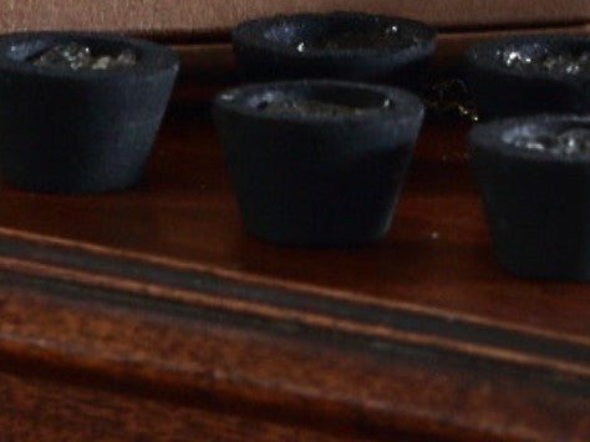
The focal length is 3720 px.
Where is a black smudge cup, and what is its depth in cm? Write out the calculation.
Location: (316, 157)
Edge pixels: (227, 155), (408, 159)
Size in pixels = sqrt((408 - 227)^2 + (159 - 155)^2) = 181 px
Real size: about 2.6 cm
Distance = focal length * real size / size in pixels = 3720 * 2.6 / 181 = 53.4 cm
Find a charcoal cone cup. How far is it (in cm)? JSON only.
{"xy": [571, 199], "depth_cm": 52.0}
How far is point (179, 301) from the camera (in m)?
0.531
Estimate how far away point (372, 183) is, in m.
0.538
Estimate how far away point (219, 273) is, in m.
0.534
